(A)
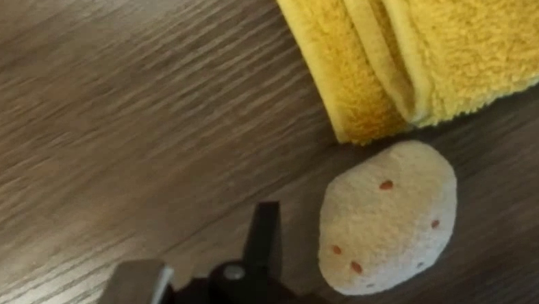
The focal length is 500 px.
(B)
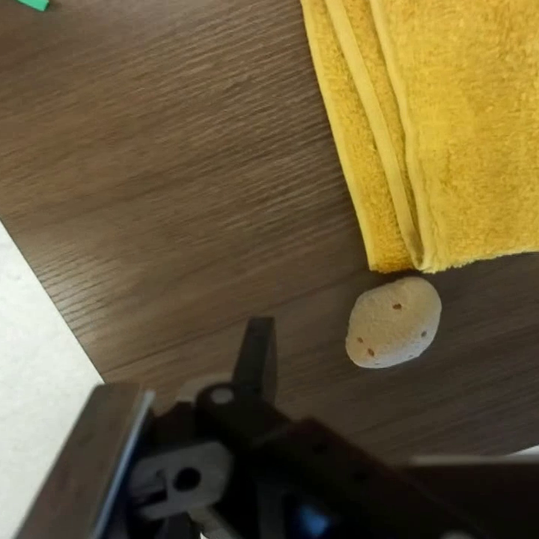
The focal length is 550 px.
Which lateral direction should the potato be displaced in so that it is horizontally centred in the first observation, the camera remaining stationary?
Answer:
left
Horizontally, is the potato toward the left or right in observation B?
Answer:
right
